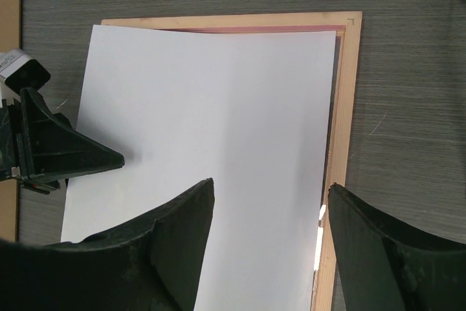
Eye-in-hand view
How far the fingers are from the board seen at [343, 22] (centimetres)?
Approx. 22.9 centimetres.
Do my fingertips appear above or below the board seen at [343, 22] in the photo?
Below.
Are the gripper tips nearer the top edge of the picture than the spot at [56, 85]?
No.
